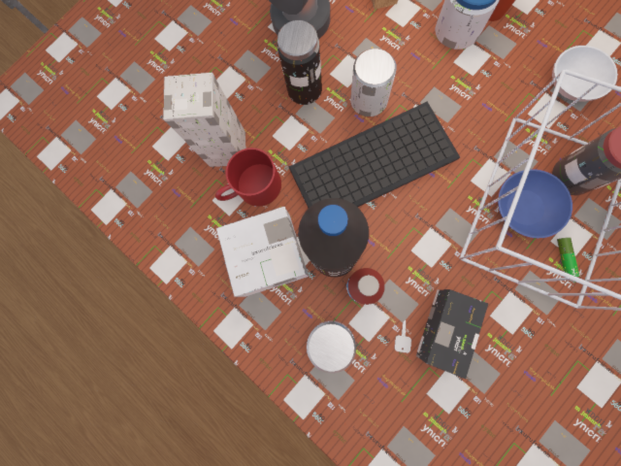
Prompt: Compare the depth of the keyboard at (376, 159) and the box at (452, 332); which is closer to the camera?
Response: the box

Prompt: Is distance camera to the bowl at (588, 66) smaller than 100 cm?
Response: yes

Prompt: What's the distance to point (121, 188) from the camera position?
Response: 72.0 cm

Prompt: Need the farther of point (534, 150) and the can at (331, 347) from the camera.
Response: the can at (331, 347)

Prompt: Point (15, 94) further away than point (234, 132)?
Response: yes

